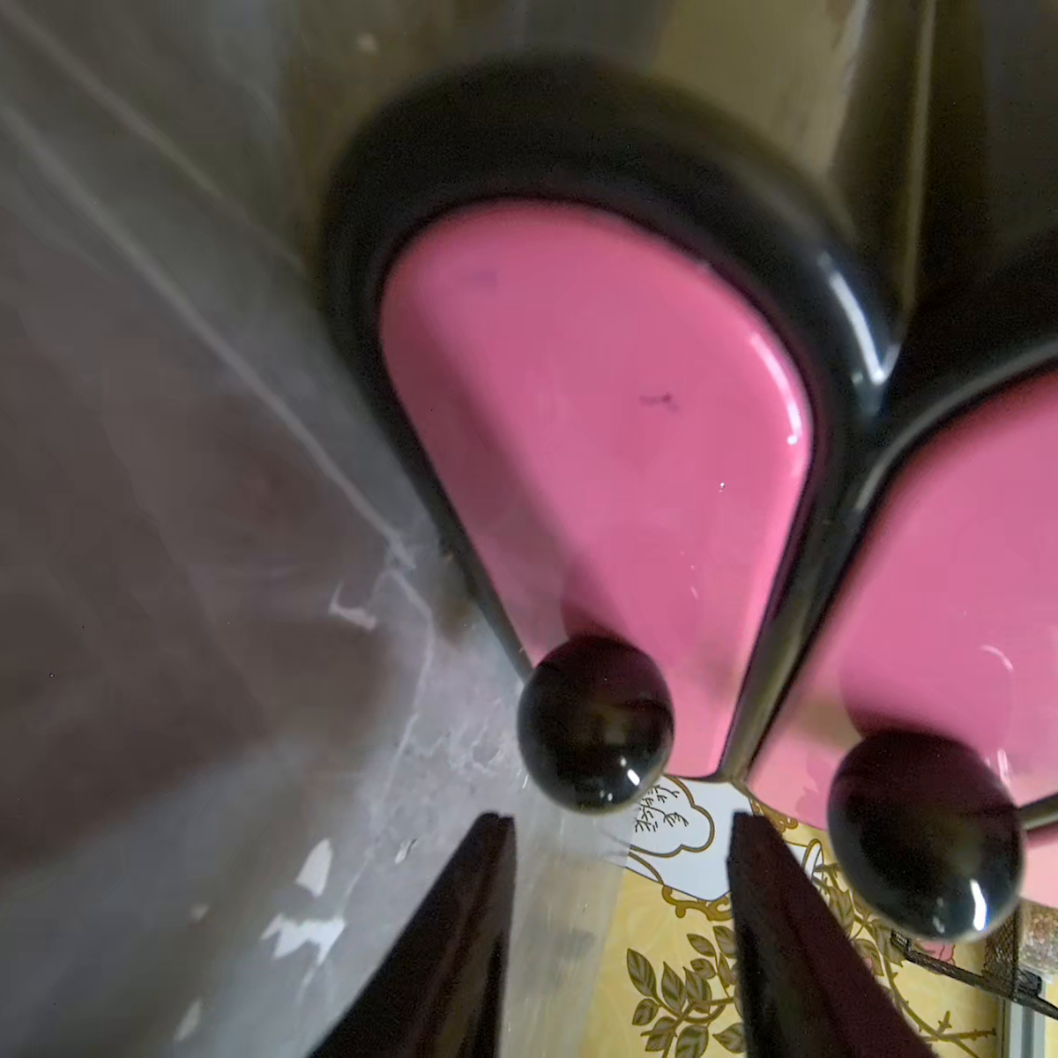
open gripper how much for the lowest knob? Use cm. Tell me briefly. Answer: The width of the lowest knob is 2.9 cm.
